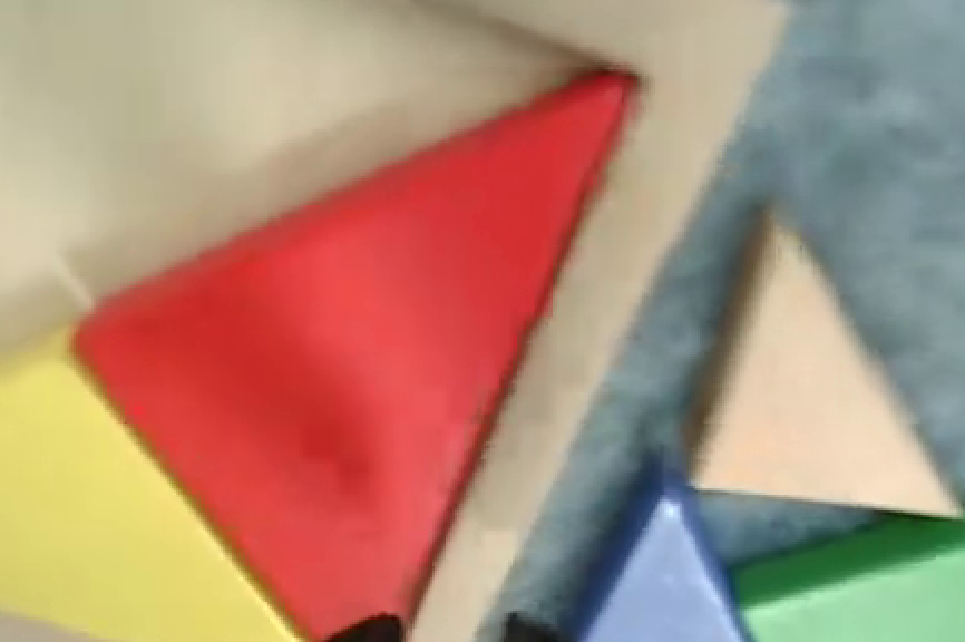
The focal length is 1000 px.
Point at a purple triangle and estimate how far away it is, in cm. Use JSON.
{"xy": [680, 638], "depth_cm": 14.0}
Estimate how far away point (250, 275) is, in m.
0.111
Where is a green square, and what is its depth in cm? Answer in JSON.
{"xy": [892, 627], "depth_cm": 13.5}
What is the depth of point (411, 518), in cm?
13.1
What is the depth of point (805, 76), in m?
0.103
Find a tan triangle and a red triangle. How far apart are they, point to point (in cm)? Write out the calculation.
Tan triangle: pixel (812, 404), depth ~ 11.6 cm
Red triangle: pixel (346, 404), depth ~ 12.0 cm
Difference across the image ~ 5.4 cm
Depth difference = 12.0 - 11.6 = 0.4 cm
Total distance = sqrt(difference across the image**2 + depth difference**2) = sqrt(5.4**2 + 0.4**2) = 5.4 cm
